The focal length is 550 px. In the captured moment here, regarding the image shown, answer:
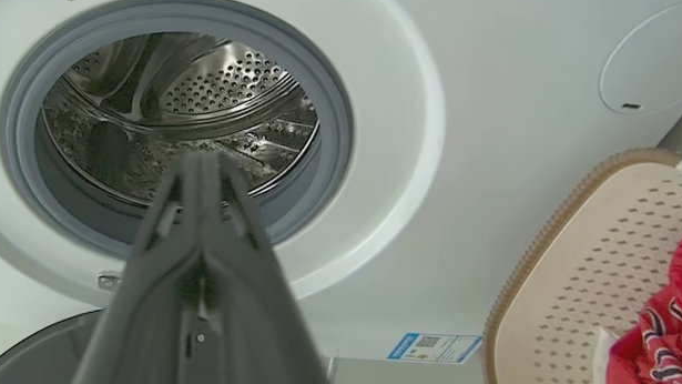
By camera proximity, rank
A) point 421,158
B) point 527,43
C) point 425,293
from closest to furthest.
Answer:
1. point 527,43
2. point 421,158
3. point 425,293

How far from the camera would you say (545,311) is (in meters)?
0.625

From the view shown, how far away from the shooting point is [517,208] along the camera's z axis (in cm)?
63.8

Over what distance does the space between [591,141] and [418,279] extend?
0.773 ft

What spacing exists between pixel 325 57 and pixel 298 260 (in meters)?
0.269

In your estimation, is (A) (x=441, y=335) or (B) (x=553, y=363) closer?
(B) (x=553, y=363)

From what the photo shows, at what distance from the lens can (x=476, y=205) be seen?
624 mm

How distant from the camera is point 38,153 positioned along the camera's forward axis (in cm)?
49.6

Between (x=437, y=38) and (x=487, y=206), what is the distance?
0.731 feet

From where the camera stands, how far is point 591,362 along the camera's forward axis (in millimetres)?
648

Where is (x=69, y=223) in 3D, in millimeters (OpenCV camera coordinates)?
(-293, 38, 560)

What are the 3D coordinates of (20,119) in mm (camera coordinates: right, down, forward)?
(-285, -63, 445)

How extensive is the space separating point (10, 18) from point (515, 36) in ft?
1.337

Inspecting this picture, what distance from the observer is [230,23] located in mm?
434

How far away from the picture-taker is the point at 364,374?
1.248 metres

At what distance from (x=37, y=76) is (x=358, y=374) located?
1.031 meters

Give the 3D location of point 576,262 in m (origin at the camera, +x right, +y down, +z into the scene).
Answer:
(0.210, 0.063, 0.589)

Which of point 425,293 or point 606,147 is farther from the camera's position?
point 425,293

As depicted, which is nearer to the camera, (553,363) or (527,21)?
(527,21)

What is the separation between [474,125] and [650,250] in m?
0.197

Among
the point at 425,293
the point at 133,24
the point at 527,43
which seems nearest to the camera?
the point at 133,24

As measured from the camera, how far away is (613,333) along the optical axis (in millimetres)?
641

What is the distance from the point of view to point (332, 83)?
0.497 m
